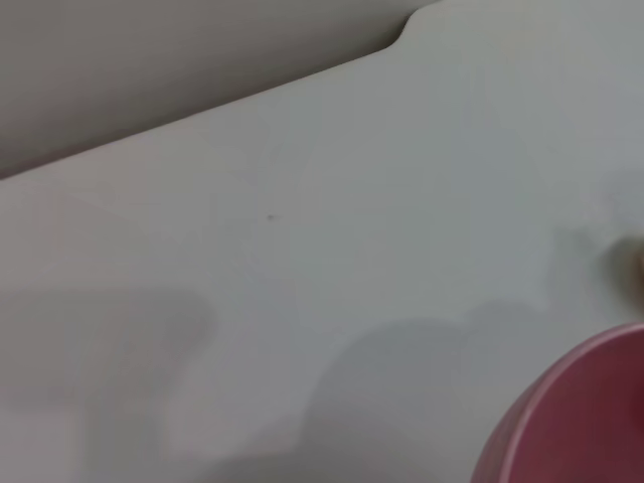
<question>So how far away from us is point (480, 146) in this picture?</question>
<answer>Looks like 0.389 m.</answer>
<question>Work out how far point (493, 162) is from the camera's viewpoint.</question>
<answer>0.385 m.</answer>
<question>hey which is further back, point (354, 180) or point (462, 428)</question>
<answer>Point (354, 180) is the farther one.</answer>
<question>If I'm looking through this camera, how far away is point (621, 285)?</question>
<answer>0.360 m or so.</answer>
